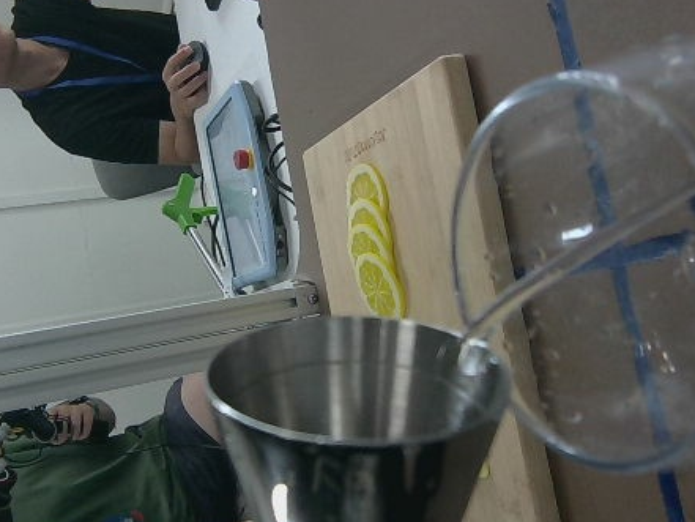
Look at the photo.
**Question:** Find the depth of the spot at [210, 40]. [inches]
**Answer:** Approximately 50.1 inches.

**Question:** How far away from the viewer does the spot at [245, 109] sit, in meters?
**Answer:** About 1.060 meters from the camera.

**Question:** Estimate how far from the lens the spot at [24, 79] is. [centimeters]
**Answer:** 154.9 centimeters from the camera.

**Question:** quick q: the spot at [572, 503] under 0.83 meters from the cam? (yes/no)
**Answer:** yes

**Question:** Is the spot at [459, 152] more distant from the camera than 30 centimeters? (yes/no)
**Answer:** yes

